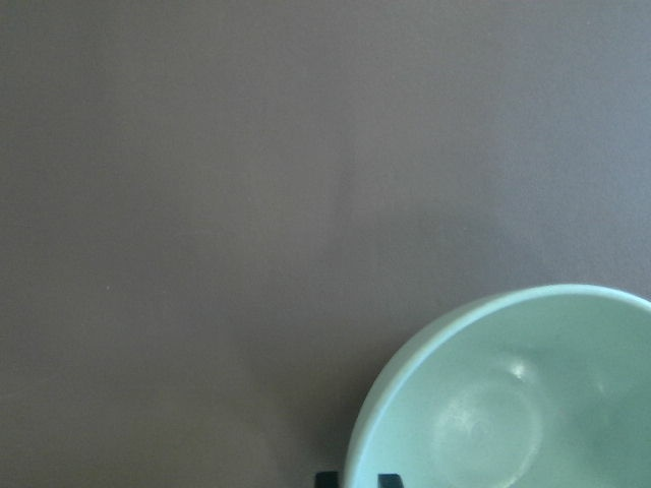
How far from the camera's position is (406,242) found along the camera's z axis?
0.192m

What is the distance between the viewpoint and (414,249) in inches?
7.58

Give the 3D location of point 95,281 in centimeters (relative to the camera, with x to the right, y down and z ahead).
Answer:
(-8.6, 1.3, 17.6)

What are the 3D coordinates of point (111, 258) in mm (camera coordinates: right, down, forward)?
(-80, 4, 177)

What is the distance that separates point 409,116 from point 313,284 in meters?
0.078

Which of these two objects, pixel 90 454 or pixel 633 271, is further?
pixel 633 271

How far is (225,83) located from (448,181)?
0.315 ft

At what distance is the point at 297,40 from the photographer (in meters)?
0.184

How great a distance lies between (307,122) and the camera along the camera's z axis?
0.185 m

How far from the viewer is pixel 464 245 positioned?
0.641 ft

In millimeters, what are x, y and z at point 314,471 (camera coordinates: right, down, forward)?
(-4, 90, 189)

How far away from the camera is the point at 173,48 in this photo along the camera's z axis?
0.178 m

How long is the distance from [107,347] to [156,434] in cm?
3.8

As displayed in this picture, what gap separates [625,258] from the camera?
206 millimetres

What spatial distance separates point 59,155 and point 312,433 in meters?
0.143

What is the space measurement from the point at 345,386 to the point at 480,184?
0.100 meters

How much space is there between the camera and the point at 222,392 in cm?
18.4

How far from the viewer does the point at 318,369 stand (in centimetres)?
18.8

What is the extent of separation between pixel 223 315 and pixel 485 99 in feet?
0.451

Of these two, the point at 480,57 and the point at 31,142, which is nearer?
the point at 31,142

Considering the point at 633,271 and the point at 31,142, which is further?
the point at 633,271
